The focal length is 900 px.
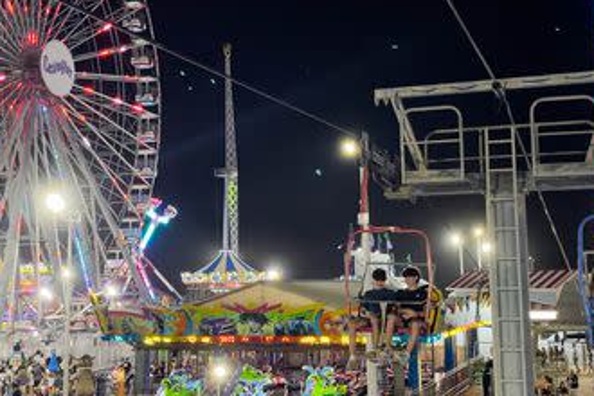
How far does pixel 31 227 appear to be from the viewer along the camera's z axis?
1205 inches

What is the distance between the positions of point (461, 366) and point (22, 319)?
25.7 metres

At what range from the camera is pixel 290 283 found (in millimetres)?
23760

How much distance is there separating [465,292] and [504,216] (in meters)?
21.1

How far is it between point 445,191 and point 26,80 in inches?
803

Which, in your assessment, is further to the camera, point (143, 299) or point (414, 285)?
point (143, 299)

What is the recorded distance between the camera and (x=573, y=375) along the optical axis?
28.6 metres

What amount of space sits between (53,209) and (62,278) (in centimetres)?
276

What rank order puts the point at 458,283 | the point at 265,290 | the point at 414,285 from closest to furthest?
the point at 414,285
the point at 265,290
the point at 458,283

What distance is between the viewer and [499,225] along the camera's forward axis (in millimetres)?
10364

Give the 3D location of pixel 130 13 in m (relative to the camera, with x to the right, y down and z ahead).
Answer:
(-6.32, -7.01, 34.22)

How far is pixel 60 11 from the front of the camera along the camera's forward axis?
30.2 m

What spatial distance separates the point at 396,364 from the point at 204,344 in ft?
21.5

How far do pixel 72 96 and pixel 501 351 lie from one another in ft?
79.3

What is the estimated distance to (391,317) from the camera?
1028 centimetres

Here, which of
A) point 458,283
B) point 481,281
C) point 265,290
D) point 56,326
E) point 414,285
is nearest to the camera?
point 414,285

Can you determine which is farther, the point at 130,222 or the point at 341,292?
the point at 130,222

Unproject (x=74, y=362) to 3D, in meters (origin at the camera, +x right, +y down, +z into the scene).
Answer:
(-8.79, 6.50, 36.54)

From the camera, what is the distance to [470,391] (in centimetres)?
3447

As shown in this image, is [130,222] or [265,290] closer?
[265,290]

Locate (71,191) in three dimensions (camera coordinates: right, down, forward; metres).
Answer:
(-7.66, -0.23, 30.99)

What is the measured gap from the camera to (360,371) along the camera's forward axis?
2814cm

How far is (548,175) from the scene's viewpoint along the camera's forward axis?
10.2 meters
